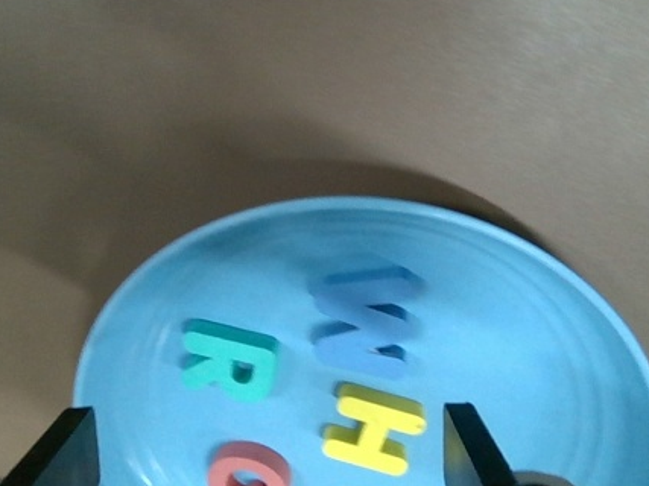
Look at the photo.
The alignment correction needed for the round sky-blue shallow plate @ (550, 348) in the gripper's frame is 90 mm right and 7 mm up.
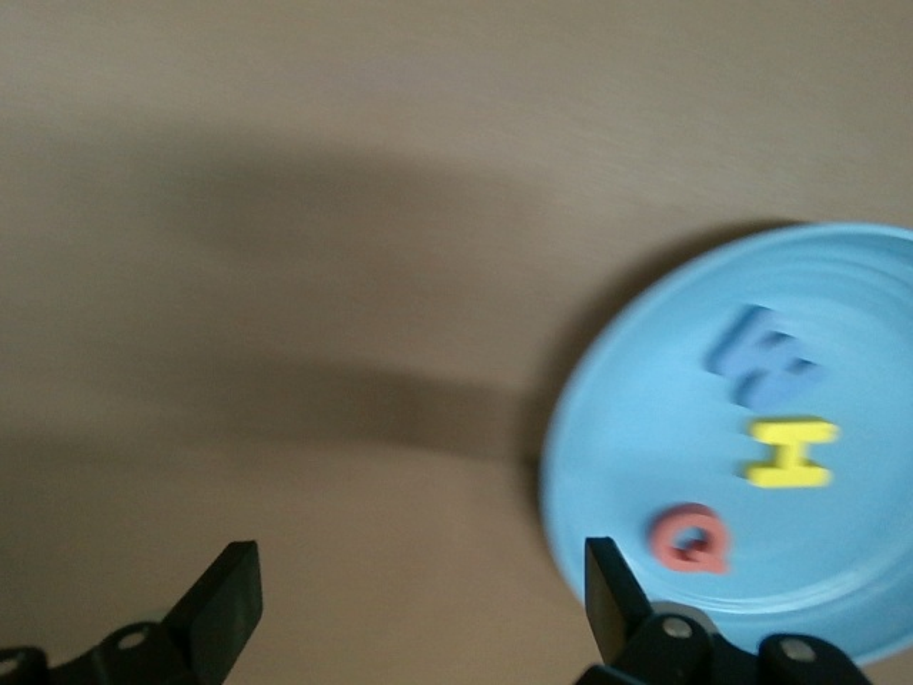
The alignment correction needed for the blue plate @ (628, 430) in the gripper's frame is 82 mm right and 16 mm up.
